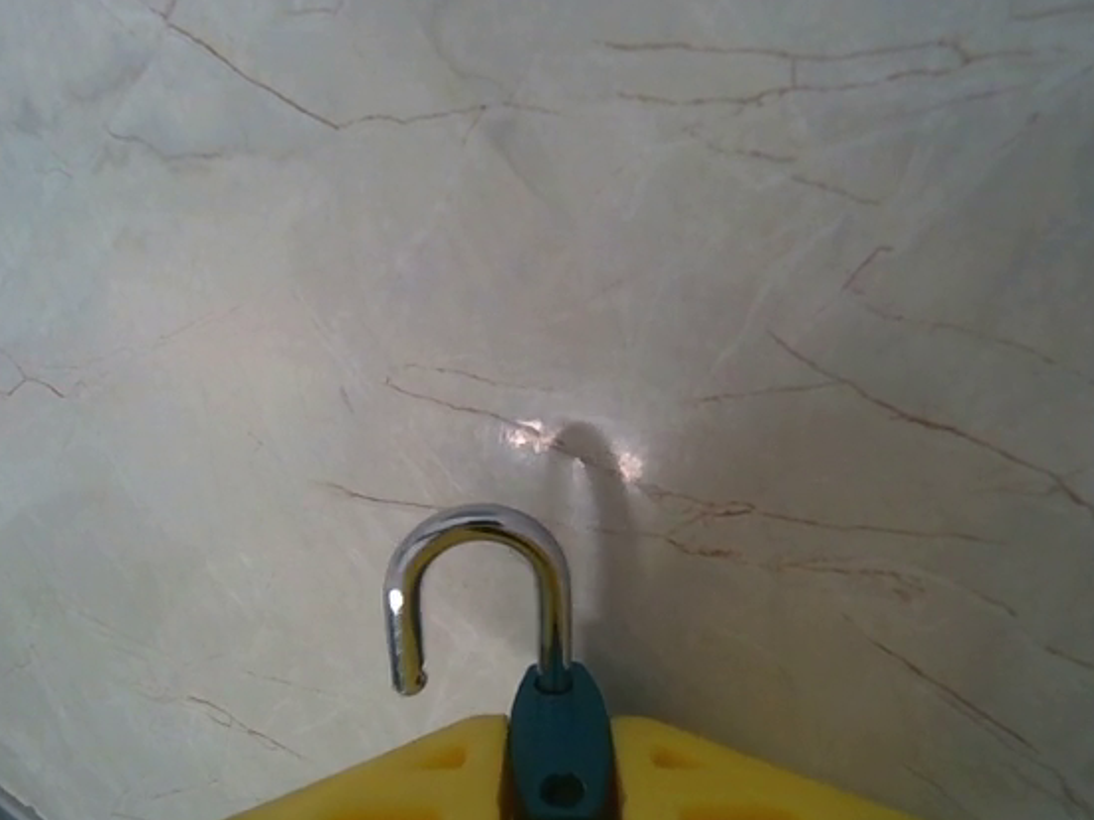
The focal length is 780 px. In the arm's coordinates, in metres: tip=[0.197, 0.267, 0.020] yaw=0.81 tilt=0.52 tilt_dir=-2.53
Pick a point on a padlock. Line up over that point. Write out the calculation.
Padlock: pixel (557, 769)
Going straight down, the gripper lands at: (560, 757)
Error right in the image ≈ 0.004 m
Error up in the image ≈ 0.006 m
Image right, in the arm's axes = (cos(yaw), sin(yaw)) = (cos(0.81), sin(0.81)) = (0.689, 0.724)
Image up, in the arm's axes = (-sin(yaw), cos(yaw)) = (-0.724, 0.689)
Move = error right * image right + error up * image up = 0.004 * (0.689, 0.724) + 0.006 * (-0.724, 0.689) = (-0.002, 0.007) m
New position = tip + move = (0.197, 0.267) + (-0.002, 0.007) = (0.195, 0.274) m
Length of the move = sqrt((-0.002)^2 + 0.007^2) = 0.007 m
Lined up to begin with (within 0.02 m)? 0.007 < 0.02, so yes
